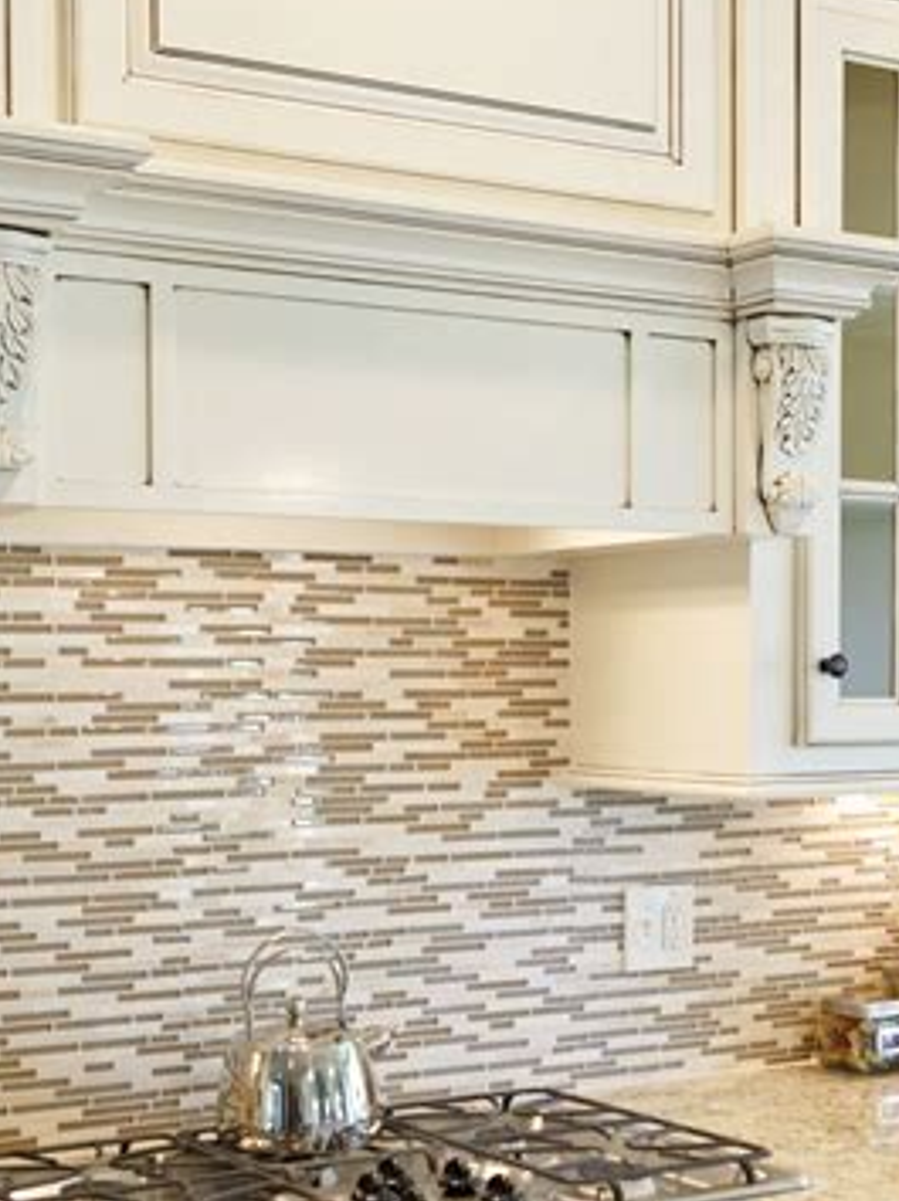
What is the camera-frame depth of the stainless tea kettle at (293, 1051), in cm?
229.3
